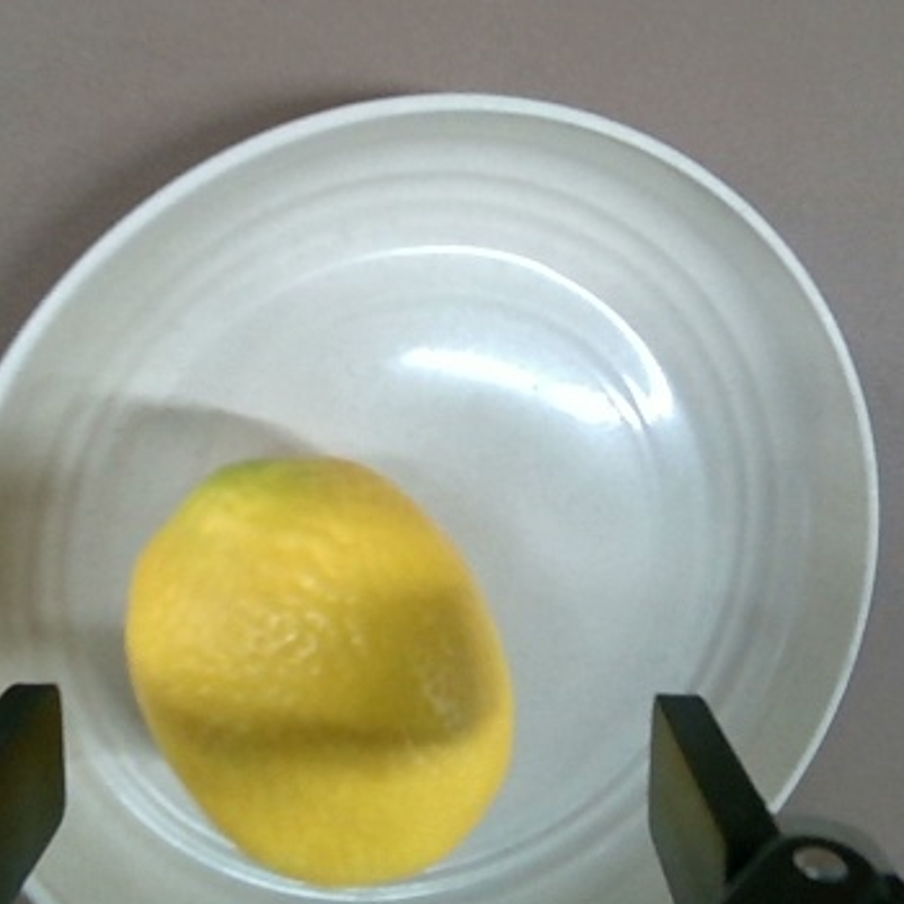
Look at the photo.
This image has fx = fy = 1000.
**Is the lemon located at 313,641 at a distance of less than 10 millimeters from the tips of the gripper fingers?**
No.

